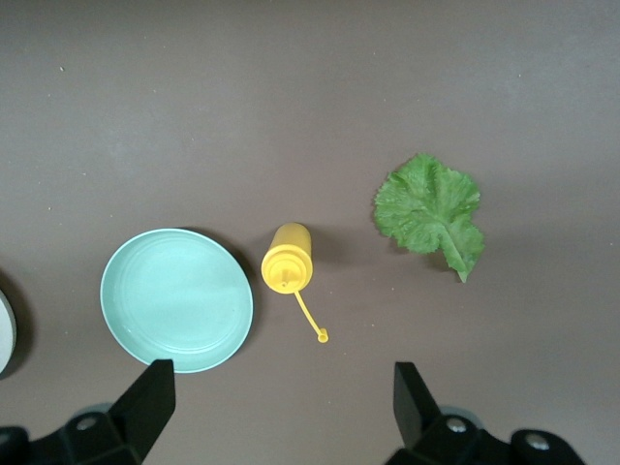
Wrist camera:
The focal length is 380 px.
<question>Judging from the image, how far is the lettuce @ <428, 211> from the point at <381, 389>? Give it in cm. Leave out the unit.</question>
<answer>26.0</answer>
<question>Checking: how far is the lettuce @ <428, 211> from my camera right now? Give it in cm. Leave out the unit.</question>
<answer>46.1</answer>
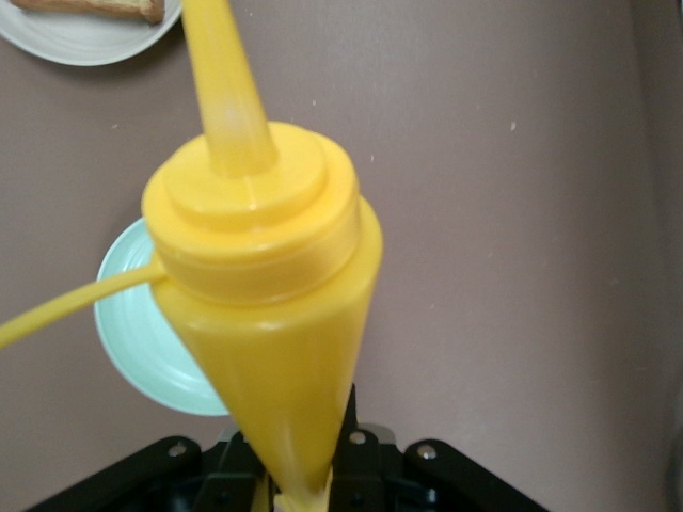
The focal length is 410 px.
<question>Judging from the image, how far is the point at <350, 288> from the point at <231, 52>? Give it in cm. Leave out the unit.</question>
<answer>4.3</answer>
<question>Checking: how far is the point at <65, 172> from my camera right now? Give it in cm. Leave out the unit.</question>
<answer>36.8</answer>
